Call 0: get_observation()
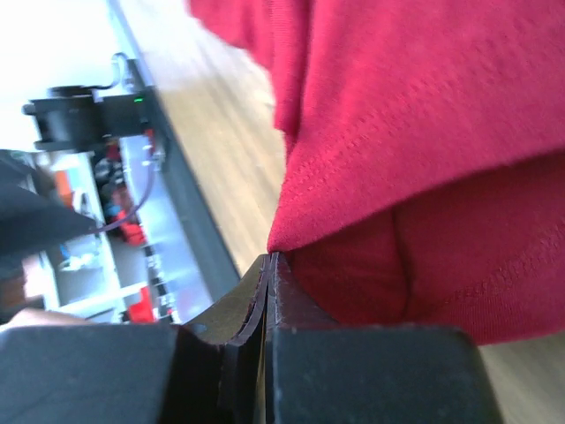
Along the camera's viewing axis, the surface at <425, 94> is 0.11 metres out.
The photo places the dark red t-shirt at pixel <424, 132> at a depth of 0.11 metres.
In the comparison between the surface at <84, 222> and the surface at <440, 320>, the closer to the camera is the surface at <440, 320>.
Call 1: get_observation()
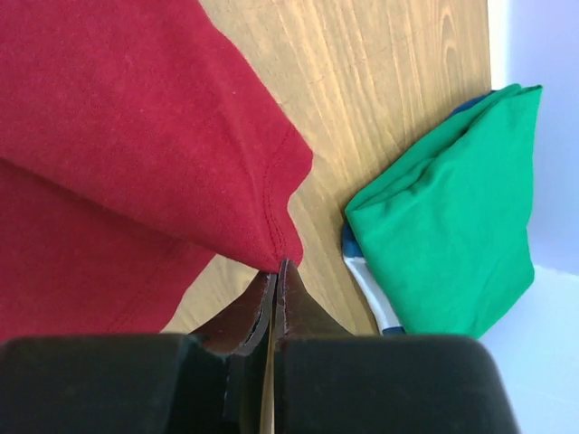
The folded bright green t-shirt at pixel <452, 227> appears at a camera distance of 0.26 metres.
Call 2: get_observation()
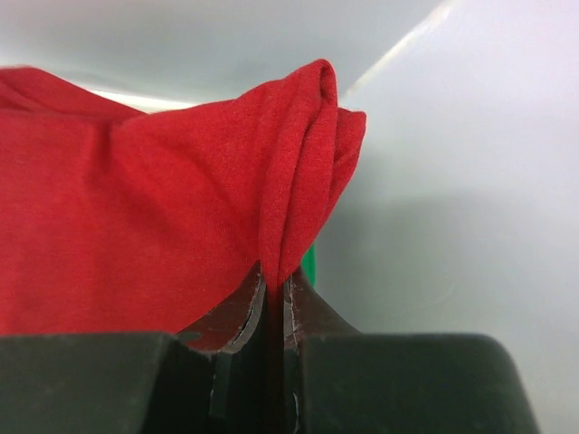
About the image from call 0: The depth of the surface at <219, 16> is 0.23 metres.
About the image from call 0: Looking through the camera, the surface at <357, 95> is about 0.13 metres away.
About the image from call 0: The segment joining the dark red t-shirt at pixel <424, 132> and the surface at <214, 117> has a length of 0.23 metres.
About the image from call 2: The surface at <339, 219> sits 0.27 metres from the camera.
